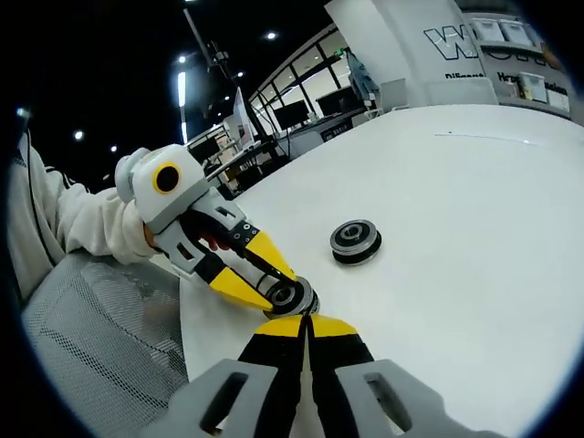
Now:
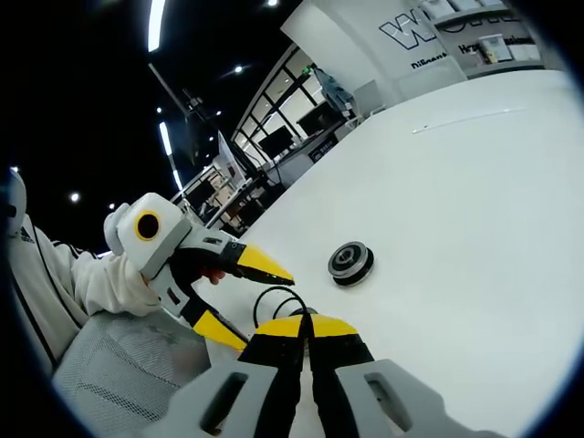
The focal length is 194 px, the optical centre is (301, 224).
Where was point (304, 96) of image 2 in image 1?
[330, 76]
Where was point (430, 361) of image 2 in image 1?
[426, 363]
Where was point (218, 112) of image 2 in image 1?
[240, 73]
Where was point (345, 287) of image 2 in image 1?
[345, 266]
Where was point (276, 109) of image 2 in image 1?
[299, 83]
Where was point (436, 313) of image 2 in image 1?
[439, 313]
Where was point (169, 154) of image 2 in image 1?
[181, 105]
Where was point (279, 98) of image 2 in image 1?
[304, 72]
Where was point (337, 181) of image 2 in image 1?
[349, 161]
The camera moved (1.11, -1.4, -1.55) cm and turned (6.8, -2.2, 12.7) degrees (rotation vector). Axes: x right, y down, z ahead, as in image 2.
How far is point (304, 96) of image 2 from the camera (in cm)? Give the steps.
In image 1: (330, 76)
Lens distortion: too large to triangulate
Depth by eye: about 324.5 cm
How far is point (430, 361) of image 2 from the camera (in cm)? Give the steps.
In image 1: (426, 363)
Lens distortion: too large to triangulate
Depth by eye: about 7.2 cm
